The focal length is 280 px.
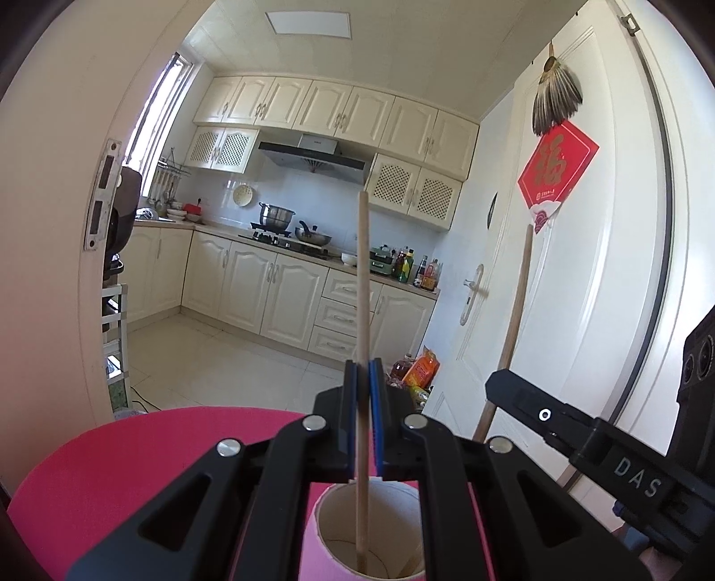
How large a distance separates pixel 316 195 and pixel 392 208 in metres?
0.725

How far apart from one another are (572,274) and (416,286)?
163.4 cm

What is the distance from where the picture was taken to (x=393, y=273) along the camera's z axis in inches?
87.68

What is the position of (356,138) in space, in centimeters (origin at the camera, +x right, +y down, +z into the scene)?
(-3.0, -130.1, 195.9)

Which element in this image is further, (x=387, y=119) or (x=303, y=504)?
(x=387, y=119)

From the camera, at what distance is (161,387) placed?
3.836 feet

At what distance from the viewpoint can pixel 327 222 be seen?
7.926ft

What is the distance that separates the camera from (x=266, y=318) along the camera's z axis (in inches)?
82.41

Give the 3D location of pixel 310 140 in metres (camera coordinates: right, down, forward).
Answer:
(-0.412, -1.336, 2.005)

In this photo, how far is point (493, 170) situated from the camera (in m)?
1.443

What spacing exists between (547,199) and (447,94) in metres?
1.692

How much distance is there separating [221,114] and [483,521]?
292.8cm

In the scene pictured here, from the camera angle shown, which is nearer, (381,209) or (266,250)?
(266,250)

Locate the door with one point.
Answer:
[603,267]

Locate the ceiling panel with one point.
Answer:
(309, 22)

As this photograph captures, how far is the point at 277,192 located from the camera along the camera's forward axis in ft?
7.829

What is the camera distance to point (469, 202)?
5.941ft

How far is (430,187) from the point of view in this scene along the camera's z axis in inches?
83.04

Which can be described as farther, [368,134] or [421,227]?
[421,227]
